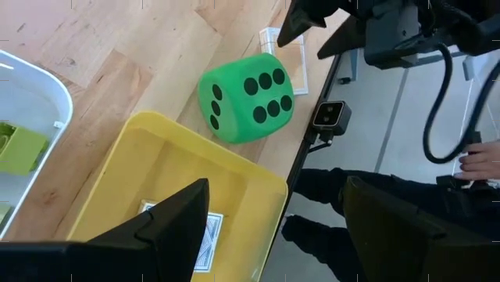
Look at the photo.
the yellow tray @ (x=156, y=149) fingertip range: 0.193 m
